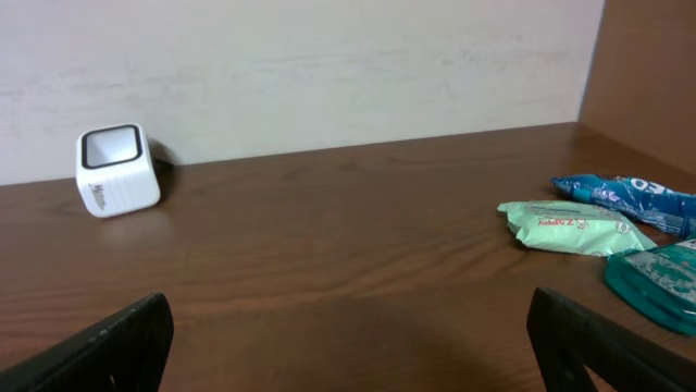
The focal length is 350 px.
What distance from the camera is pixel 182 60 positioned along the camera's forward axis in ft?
1.715

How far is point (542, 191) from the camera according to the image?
46.7 cm

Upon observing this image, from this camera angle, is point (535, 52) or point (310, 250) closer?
point (310, 250)

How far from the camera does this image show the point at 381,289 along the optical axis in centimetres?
33.5

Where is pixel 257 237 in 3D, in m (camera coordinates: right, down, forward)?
(-0.104, 0.051, 0.418)

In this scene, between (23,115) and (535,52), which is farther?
(535,52)

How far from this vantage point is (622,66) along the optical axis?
1.874ft

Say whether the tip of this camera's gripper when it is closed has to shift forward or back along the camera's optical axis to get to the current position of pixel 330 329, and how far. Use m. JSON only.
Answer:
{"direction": "forward", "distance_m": 0.204}

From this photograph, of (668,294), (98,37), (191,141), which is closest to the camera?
(668,294)

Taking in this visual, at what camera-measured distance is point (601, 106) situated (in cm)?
62.1

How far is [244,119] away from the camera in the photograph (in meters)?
0.583

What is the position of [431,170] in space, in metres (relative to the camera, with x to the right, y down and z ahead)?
(0.132, -0.037, 0.542)

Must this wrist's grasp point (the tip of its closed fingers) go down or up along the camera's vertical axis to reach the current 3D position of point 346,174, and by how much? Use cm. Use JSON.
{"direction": "up", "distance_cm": 6.5}

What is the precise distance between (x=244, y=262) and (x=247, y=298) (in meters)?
0.054

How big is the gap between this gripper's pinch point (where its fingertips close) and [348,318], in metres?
0.224

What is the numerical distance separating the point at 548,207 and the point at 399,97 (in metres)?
0.317

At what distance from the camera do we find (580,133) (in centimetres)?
62.8

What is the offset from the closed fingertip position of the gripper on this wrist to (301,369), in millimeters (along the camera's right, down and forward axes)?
(-33, 98, 173)

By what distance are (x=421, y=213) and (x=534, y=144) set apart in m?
0.303

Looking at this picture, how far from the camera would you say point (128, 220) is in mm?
471

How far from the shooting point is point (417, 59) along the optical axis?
22.87 inches

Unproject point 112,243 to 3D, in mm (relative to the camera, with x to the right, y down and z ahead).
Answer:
(-284, 60, 428)

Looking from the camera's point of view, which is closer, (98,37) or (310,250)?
(310,250)

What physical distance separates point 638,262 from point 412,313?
200mm

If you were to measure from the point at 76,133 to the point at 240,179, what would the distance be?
262 millimetres

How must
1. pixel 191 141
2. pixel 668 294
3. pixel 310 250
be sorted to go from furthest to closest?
pixel 191 141
pixel 310 250
pixel 668 294

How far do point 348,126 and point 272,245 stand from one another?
11.47 inches
